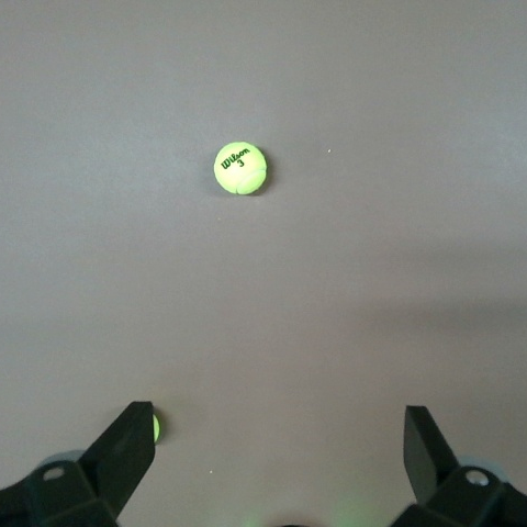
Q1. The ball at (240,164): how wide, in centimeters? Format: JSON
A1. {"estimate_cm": 6.6}

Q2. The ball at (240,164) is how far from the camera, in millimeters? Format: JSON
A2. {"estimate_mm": 539}

